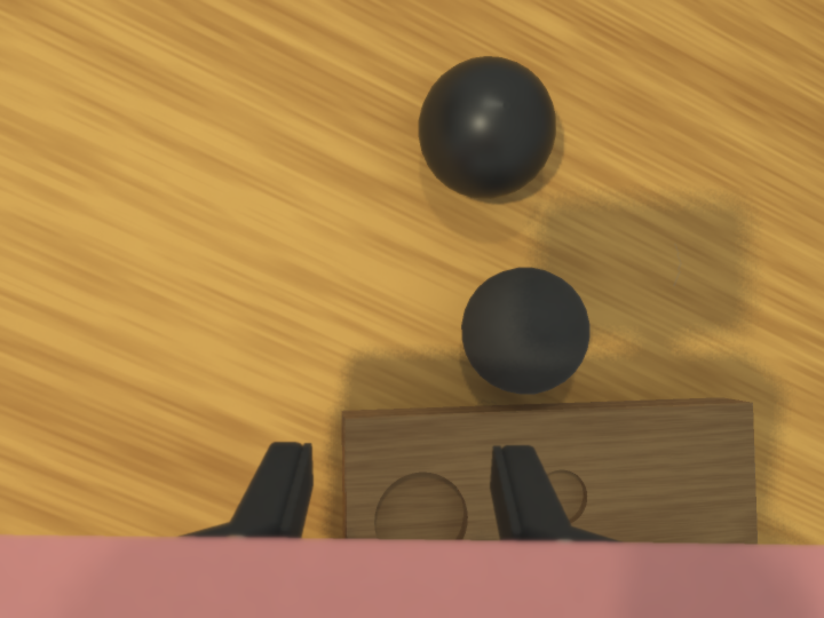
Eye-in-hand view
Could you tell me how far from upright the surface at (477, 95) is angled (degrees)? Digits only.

67

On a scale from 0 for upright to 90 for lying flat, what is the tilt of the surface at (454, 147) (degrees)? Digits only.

39

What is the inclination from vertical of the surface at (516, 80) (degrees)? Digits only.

65

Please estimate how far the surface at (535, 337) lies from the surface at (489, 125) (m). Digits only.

0.061

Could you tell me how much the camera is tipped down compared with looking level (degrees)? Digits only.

81

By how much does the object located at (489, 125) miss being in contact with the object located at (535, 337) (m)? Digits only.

0.023

